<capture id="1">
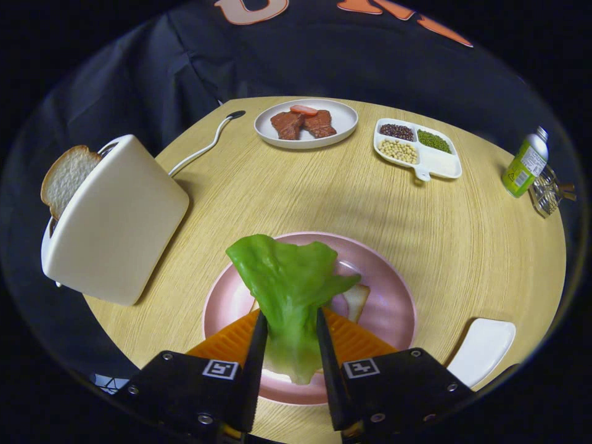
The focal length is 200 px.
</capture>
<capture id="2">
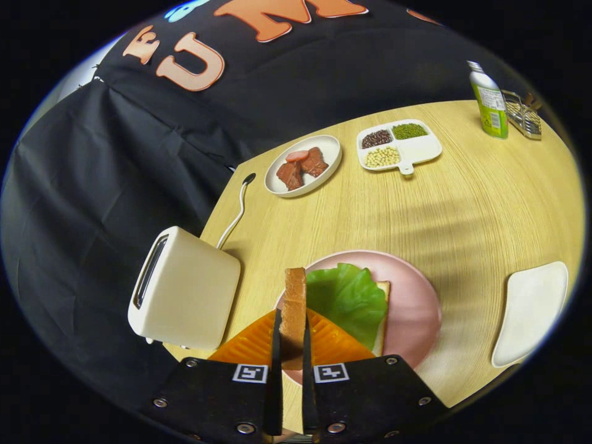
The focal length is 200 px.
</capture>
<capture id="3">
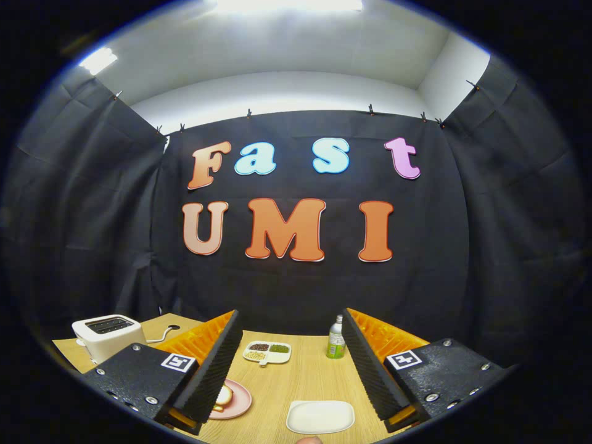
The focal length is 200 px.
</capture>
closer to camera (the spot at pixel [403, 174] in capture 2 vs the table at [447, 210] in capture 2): The table at [447, 210] in capture 2
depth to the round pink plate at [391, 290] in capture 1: 16.5 centimeters
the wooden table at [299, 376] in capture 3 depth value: 40.8 centimeters
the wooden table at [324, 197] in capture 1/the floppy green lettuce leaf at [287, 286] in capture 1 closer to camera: The floppy green lettuce leaf
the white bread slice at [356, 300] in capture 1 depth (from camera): 16.7 centimeters
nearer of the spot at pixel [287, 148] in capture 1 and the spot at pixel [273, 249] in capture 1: The spot at pixel [273, 249] in capture 1
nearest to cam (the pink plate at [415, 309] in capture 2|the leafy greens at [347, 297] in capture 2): The pink plate
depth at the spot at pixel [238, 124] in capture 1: 43.8 centimeters
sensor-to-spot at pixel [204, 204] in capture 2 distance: 98.0 centimeters
